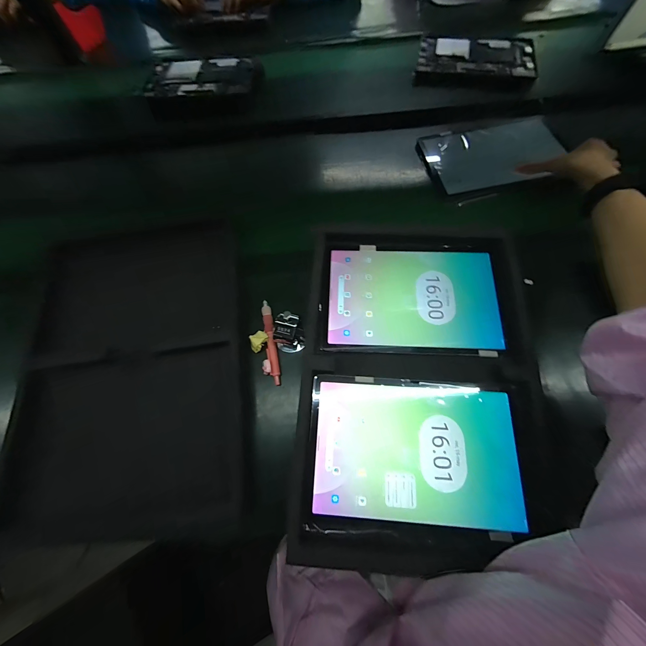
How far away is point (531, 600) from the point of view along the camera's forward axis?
0.20 meters

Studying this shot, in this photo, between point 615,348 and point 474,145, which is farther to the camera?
point 474,145

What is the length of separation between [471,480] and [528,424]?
0.10 m

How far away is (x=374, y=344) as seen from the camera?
0.37 meters

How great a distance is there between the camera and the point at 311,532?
0.30 meters

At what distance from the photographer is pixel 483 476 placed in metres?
0.33

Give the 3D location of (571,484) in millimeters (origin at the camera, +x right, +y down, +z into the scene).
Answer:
(276, 179, 301)

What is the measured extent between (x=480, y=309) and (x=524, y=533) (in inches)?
10.38

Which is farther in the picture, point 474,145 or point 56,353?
point 474,145

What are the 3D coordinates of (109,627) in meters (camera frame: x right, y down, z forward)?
(-0.491, 0.698, 0.623)

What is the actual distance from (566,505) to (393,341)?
252 millimetres

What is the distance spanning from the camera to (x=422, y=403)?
0.35 meters

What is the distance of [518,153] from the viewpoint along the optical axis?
0.53 m

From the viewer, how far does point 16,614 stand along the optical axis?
33.15 inches

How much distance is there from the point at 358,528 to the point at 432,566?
0.08 m

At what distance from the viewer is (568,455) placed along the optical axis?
312 millimetres

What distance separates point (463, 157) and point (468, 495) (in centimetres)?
55.9

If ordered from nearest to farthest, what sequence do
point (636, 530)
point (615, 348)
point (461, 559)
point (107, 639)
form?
point (636, 530), point (615, 348), point (461, 559), point (107, 639)

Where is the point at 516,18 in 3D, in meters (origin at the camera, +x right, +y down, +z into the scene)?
(0.626, -0.984, 0.877)

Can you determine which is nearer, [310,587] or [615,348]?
[615,348]

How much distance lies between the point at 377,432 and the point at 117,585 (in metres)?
0.81

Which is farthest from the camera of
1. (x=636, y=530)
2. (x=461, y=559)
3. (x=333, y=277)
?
(x=333, y=277)

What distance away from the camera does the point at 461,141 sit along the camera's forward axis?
0.53m
